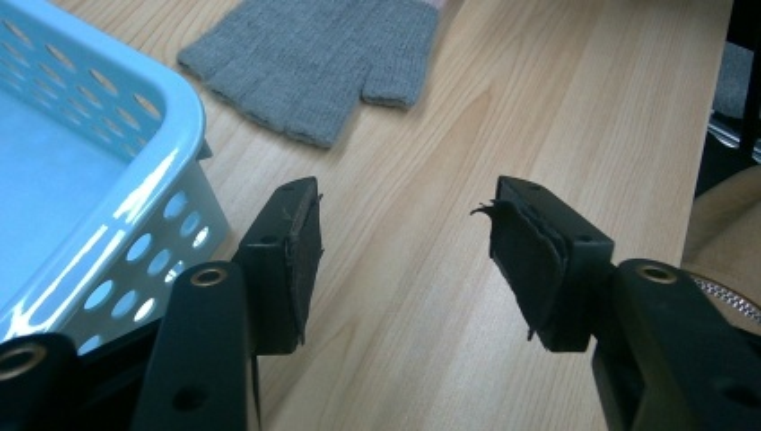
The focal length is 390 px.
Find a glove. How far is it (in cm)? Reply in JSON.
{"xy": [295, 56], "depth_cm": 19.9}
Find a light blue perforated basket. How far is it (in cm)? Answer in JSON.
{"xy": [112, 218], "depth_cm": 8.2}
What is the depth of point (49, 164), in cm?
16.7
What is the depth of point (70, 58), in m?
0.107
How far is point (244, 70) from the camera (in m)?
0.193
